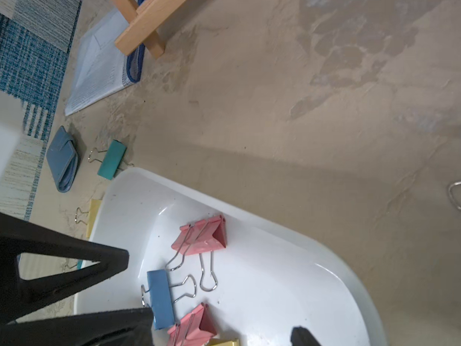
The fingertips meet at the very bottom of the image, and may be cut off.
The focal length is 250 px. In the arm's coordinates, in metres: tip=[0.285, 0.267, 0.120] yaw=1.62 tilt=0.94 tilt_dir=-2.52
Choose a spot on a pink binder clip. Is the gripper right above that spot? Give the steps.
Pink binder clip: at (200, 331)
Where the gripper would land: (312, 314)
Gap right in the picture ≈ -0.090 m
Gap up in the picture ≈ -0.018 m
Picture right, in the arm's axes = (cos(yaw), sin(yaw)) = (cos(1.62), sin(1.62)) = (-0.049, 0.999)
Picture up, in the arm's axes = (-sin(yaw), cos(yaw)) = (-0.999, -0.049)
Move = gap right · picture right + gap up · picture up = -0.090 · (-0.049, 0.999) + (-0.018) · (-0.999, -0.049) = (0.022, -0.089) m
Goal = tip + move = (0.285, 0.267) + (0.022, -0.089) = (0.307, 0.178) m
Length of the move = √(0.022² + (-0.089)²) = 0.092 m
Lined up (within 0.02 m)? 0.092 ≥ 0.02, so no
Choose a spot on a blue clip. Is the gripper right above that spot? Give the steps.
Blue clip: at (161, 298)
Where the gripper would land: (312, 314)
Gap right in the picture ≈ -0.143 m
Gap up in the picture ≈ 0.004 m
Picture right, in the arm's axes = (cos(yaw), sin(yaw)) = (cos(1.62), sin(1.62)) = (-0.049, 0.999)
Picture up, in the arm's axes = (-sin(yaw), cos(yaw)) = (-0.999, -0.049)
Move = gap right · picture right + gap up · picture up = -0.143 · (-0.049, 0.999) + 0.004 · (-0.999, -0.049) = (0.003, -0.143) m
Goal = tip + move = (0.285, 0.267) + (0.003, -0.143) = (0.288, 0.124) m
Length of the move = √(0.003² + (-0.143)²) = 0.143 m
Lined up (within 0.02 m)? 0.143 ≥ 0.02, so no
